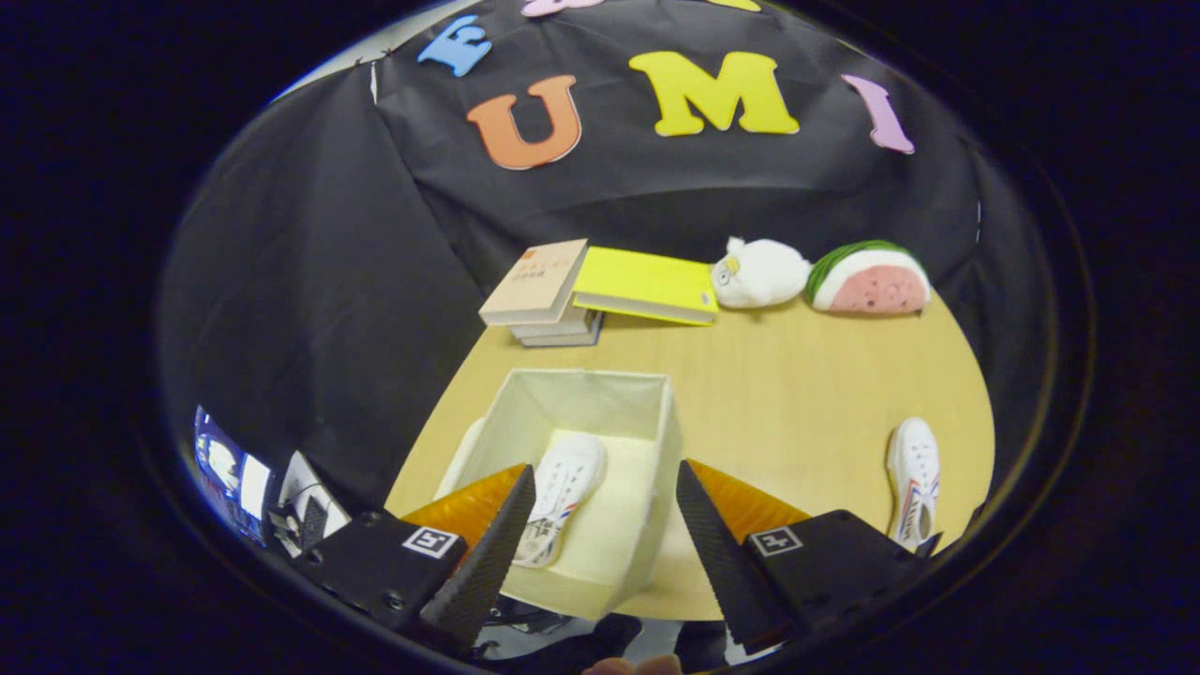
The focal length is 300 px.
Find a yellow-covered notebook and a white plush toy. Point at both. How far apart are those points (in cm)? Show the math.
Yellow-covered notebook: at (631, 282), depth ≈ 53.7 cm
White plush toy: at (760, 273), depth ≈ 48.0 cm
Offset across the image ≈ 23.2 cm
Depth offset = 53.7 − 48.0 = 5.7 cm
Distance = √(offset across the image² + depth offset²) = √(23.2² + 5.7²) = 23.9 cm
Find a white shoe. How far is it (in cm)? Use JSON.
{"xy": [568, 474], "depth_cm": 33.3}
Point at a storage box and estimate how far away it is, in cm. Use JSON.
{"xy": [551, 404], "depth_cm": 36.4}
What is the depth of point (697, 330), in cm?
55.1
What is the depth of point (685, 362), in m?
0.499
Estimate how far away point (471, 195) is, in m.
0.741
